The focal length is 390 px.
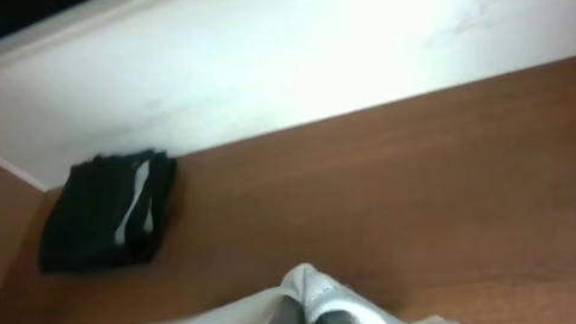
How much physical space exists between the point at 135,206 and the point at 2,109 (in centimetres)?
38.4

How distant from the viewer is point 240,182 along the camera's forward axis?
2.845 ft

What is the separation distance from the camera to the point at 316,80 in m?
0.795

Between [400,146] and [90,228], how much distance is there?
67.1 centimetres

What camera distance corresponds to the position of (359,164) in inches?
30.14

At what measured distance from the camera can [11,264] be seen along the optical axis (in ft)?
3.356

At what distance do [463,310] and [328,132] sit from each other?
1.476 ft

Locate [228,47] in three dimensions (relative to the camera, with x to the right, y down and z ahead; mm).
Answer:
(-110, -216, 744)

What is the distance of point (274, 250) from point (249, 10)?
433 millimetres

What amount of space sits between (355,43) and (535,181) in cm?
39.0

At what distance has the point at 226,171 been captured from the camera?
90.6cm

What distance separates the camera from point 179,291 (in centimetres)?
75.7

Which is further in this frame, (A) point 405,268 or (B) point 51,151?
(B) point 51,151

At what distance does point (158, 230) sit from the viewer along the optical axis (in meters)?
0.860

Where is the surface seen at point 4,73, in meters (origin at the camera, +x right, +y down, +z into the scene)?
(-0.581, -0.181, 0.826)

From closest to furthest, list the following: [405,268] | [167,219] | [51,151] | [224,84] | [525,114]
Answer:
[405,268], [525,114], [224,84], [167,219], [51,151]

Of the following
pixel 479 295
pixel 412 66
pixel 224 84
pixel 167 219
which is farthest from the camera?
pixel 167 219

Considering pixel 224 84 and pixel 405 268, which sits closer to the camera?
pixel 405 268

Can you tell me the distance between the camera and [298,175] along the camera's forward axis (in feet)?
2.665

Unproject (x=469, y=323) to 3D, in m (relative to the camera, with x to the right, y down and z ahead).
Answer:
(0.254, 0.227, 0.523)

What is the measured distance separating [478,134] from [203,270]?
0.583m

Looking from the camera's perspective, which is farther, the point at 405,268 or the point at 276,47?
the point at 276,47

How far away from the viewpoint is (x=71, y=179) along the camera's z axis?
3.125ft
